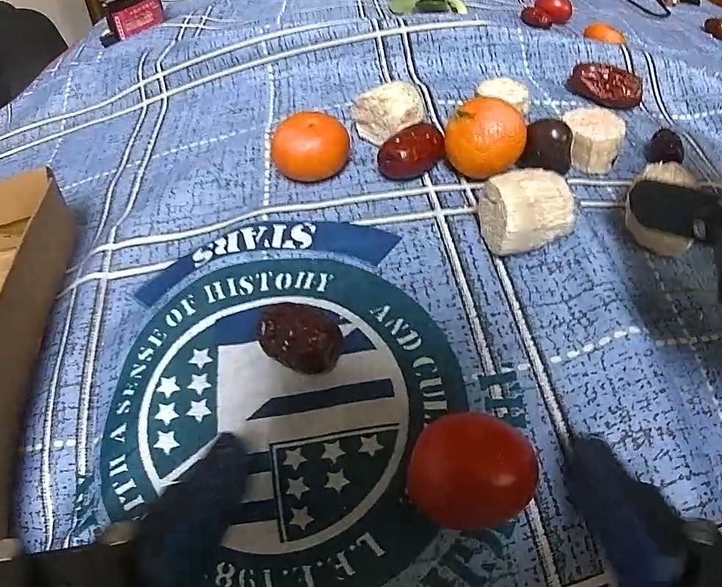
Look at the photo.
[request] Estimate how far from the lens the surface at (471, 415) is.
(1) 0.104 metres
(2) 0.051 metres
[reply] 1
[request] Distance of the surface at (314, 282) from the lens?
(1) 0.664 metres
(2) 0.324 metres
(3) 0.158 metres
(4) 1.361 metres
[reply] 3
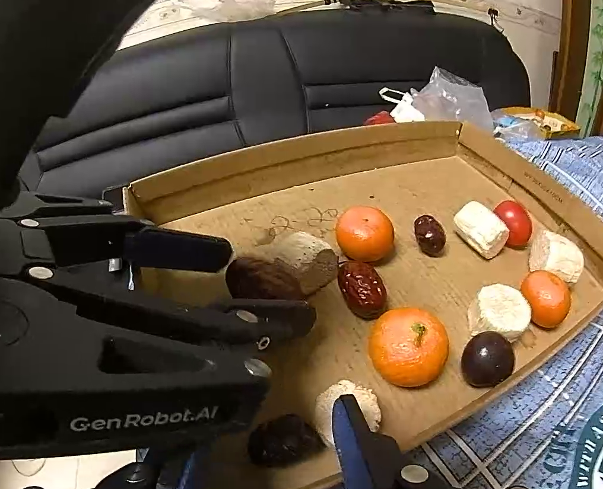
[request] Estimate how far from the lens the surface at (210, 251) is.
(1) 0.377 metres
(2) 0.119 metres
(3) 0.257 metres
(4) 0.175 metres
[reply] 4
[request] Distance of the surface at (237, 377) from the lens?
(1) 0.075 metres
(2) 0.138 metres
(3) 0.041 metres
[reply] 1
